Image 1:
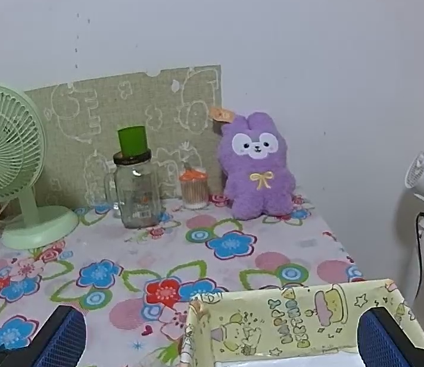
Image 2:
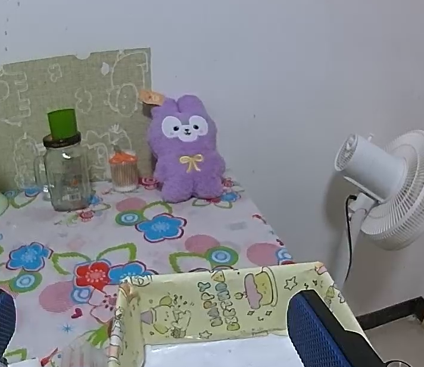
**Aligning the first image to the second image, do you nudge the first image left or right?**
Left

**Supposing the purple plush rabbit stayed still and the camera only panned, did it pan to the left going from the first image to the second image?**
No

